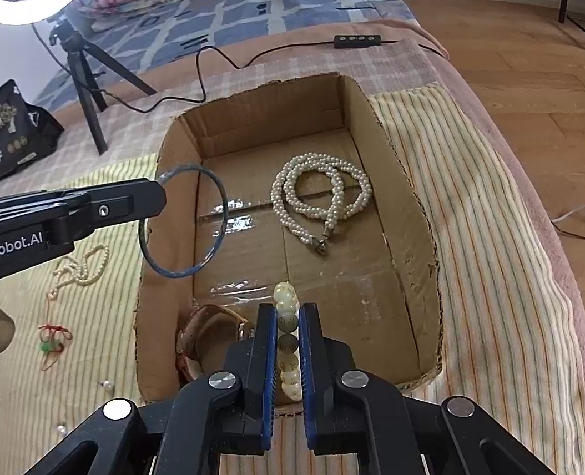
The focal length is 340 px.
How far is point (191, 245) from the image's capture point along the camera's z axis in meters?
0.28

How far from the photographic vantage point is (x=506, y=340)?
0.19 meters

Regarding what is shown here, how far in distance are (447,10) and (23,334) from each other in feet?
5.66

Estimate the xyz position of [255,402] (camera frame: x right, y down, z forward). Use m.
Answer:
(-0.009, 0.039, 0.074)

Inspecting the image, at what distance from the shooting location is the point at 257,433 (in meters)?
0.07

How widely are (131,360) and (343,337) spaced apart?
16.6 cm

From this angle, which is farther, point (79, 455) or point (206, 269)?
point (206, 269)

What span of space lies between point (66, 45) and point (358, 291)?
0.47m

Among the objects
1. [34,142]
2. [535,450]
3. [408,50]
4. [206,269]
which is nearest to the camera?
[535,450]

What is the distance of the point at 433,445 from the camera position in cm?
6.4

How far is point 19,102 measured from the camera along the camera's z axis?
384 mm

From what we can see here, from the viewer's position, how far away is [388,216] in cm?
24.0

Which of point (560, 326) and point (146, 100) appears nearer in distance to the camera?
point (560, 326)

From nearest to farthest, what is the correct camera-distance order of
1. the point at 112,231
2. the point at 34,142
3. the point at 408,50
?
the point at 112,231
the point at 408,50
the point at 34,142

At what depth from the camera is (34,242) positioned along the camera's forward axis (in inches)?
3.33

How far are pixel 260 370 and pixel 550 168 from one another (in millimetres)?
856

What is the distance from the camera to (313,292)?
0.773ft

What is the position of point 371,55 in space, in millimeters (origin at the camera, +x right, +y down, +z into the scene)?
(106, -241, 402)

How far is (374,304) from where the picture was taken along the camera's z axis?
0.22 meters

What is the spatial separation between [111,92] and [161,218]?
43.7cm

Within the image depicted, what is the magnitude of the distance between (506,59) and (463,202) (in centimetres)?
105.4

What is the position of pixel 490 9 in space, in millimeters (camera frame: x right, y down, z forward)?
(945, -1062, 1140)

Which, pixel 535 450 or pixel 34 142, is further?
pixel 34 142
